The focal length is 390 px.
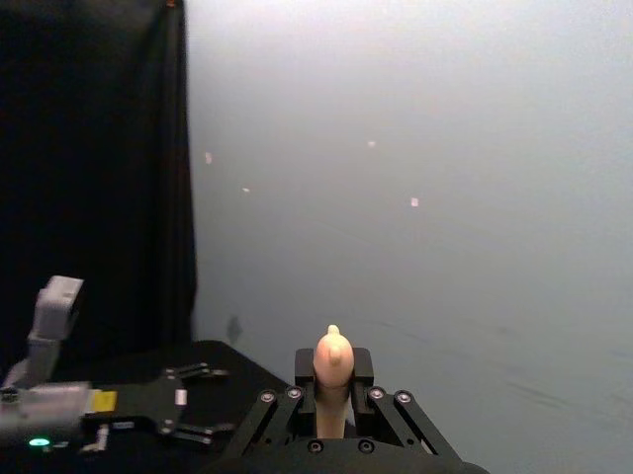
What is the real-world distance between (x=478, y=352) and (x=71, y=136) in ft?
3.155

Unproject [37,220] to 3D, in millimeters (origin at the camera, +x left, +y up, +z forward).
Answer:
(631, 38, 878)

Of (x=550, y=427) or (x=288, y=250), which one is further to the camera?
(x=288, y=250)

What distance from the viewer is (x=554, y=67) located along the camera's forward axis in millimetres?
384

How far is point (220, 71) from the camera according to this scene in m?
0.904

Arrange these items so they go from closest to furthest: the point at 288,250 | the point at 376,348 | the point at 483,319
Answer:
the point at 483,319 < the point at 376,348 < the point at 288,250

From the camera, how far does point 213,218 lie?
968 millimetres

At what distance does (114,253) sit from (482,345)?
2.903 feet

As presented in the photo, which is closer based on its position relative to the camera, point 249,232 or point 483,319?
point 483,319

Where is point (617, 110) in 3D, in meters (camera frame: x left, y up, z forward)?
(-0.274, 0.115, 0.348)

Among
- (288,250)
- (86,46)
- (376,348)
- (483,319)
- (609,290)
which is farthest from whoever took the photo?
(86,46)

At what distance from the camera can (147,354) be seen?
878mm

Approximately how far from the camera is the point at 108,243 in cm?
97.3

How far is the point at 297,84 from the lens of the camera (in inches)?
27.35

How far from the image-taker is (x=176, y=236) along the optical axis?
1030 mm

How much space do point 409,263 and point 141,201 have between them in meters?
0.770

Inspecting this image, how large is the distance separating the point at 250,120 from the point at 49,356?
0.596 meters

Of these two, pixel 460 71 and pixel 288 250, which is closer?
pixel 460 71

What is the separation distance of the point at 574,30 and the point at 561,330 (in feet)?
0.966

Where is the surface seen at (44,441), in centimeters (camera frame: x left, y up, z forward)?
(26.2, -19.9, 37.4)

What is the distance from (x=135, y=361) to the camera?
841 millimetres

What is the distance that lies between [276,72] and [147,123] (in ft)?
1.480

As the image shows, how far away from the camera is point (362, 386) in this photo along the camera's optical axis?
0.472ft
